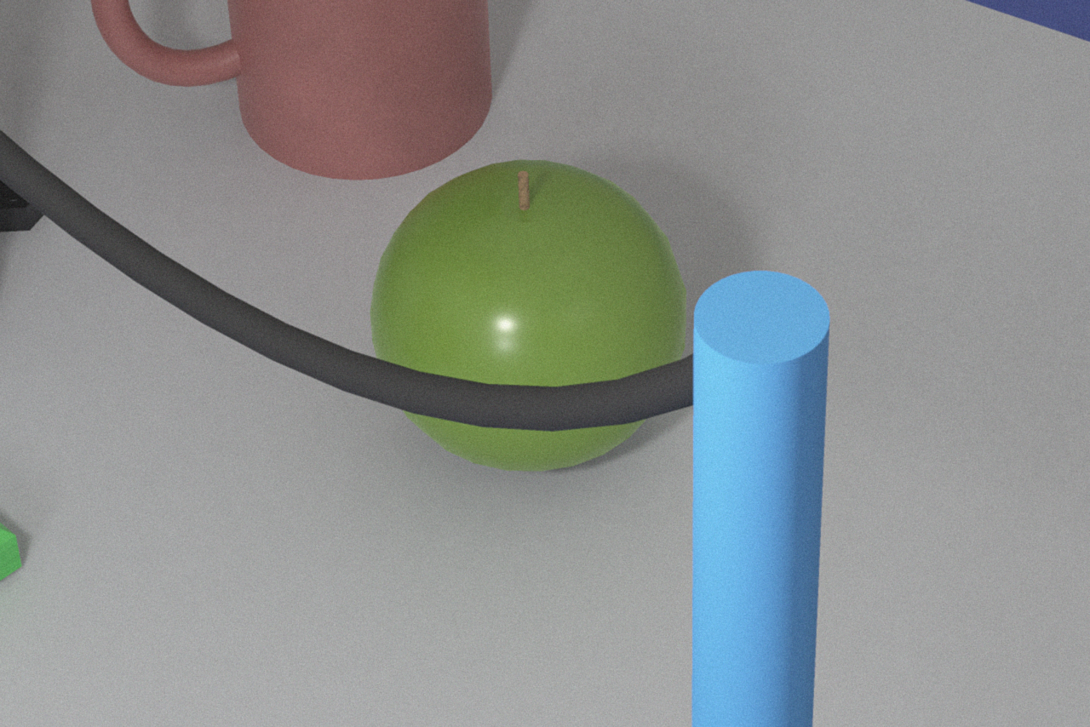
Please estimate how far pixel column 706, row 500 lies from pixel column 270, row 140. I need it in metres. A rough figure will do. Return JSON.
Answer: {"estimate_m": 0.50}
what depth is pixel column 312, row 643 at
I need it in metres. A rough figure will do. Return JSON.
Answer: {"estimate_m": 0.83}
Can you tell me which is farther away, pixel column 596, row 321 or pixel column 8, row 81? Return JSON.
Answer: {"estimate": "pixel column 8, row 81"}
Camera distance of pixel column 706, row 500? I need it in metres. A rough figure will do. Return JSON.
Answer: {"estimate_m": 0.47}
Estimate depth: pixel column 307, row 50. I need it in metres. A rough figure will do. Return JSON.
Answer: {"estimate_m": 0.92}
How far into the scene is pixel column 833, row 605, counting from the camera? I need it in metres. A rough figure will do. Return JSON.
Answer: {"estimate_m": 0.83}
